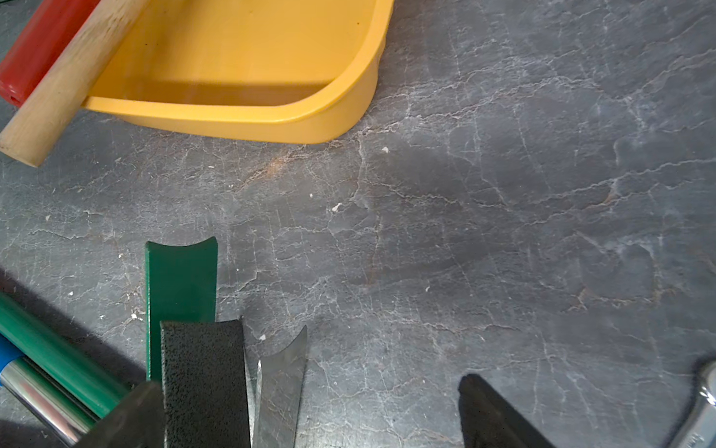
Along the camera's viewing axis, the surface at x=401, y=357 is 8 inches out.
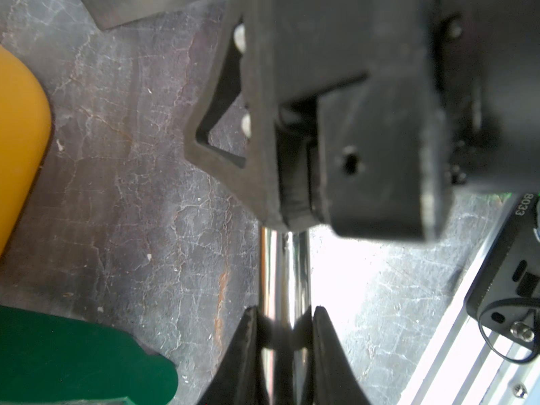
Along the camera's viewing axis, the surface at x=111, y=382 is 6 inches out.
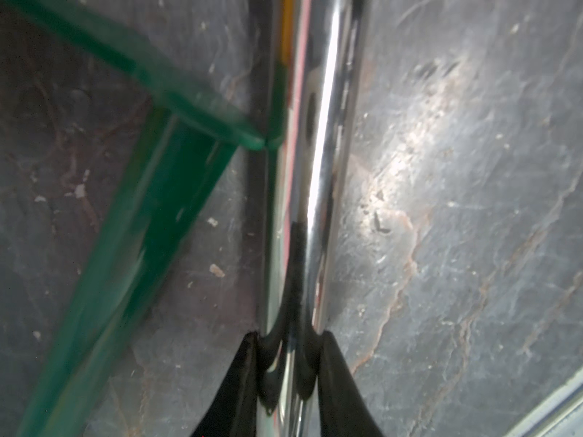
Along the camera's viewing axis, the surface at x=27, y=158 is 3 inches out.
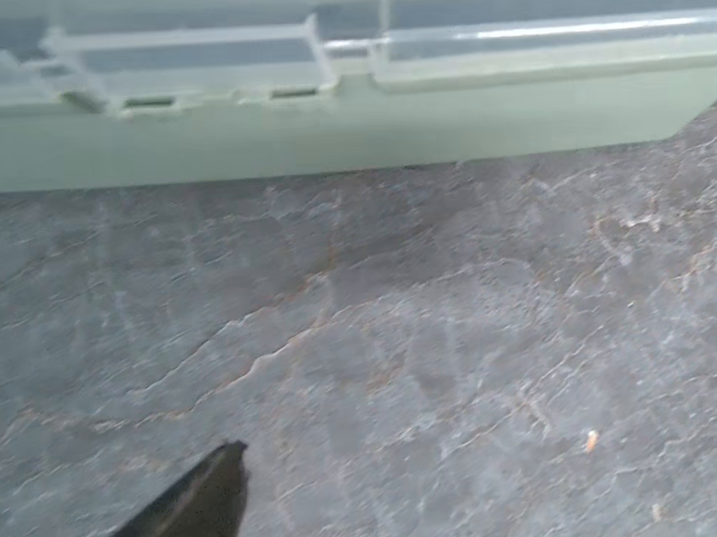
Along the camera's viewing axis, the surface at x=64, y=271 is 11 inches out.
